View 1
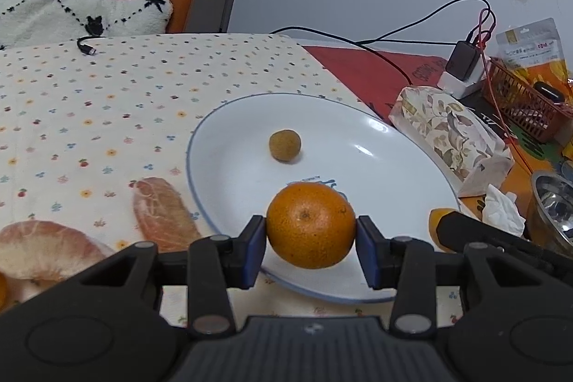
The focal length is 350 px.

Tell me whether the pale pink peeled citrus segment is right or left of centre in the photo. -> left
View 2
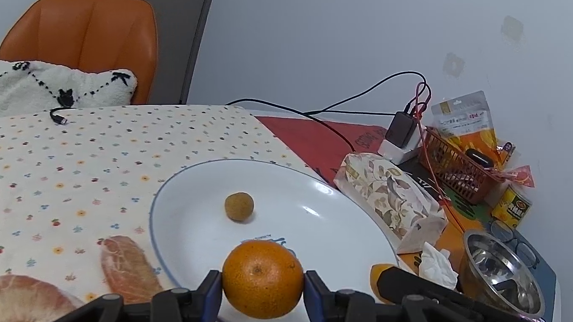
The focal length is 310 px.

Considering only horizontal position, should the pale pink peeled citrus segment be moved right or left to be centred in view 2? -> right
